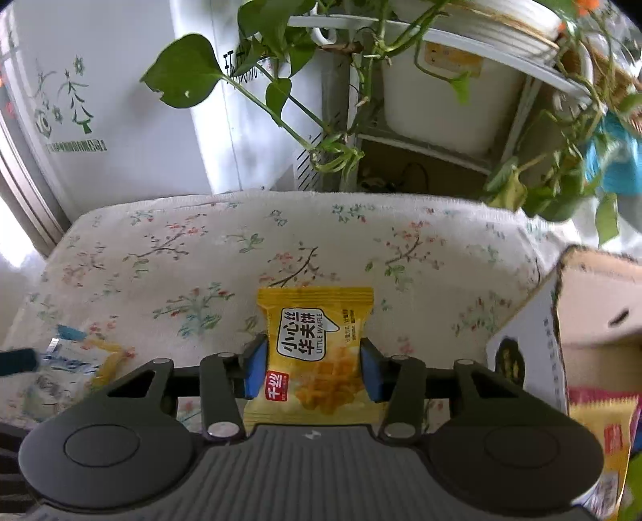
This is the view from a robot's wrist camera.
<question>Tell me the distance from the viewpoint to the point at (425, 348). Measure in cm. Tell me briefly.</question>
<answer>Somewhere near 17cm.</answer>
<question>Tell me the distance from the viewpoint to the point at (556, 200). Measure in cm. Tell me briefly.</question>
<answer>Somewhere near 18cm.</answer>
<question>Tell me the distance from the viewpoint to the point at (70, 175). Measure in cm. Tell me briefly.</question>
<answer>Somewhere near 34cm.</answer>
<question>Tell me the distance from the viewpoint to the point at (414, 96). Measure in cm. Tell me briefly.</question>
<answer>Somewhere near 37cm.</answer>
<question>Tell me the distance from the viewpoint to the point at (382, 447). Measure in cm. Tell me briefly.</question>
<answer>Somewhere near 5cm.</answer>
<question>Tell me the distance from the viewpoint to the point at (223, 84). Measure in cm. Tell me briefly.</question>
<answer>Somewhere near 21cm.</answer>
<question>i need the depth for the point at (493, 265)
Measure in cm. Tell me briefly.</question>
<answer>Depth: 21cm.</answer>
